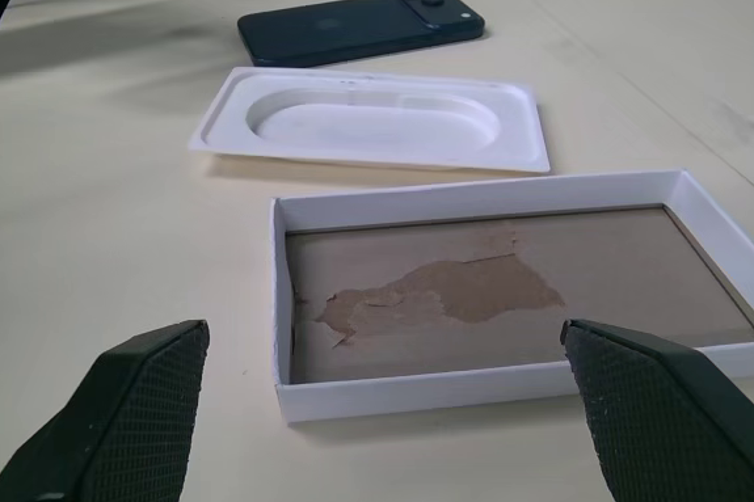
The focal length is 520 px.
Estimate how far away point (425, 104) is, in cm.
29.4
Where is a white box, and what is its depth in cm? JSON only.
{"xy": [672, 190], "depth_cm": 22.9}
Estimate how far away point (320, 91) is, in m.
0.295
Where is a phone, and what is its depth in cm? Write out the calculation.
Pixel: (404, 33)
Opposite edges: (245, 46), (470, 8)
Span in the image = √((470 − 245)² + (46 − 8)²) = 228 px
True span ≈ 16.3 cm
Depth = focal length × true span / span in the image = 520 × 16.3 / 228 = 37.2 cm
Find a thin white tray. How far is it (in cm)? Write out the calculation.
Pixel: (282, 113)
Opposite edges: (210, 107), (541, 130)
Span in the image = √((541 − 210)² + (130 − 107)²) = 332 px
True span ≈ 17.4 cm
Depth = focal length × true span / span in the image = 520 × 17.4 / 332 = 27.3 cm
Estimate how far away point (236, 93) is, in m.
0.293
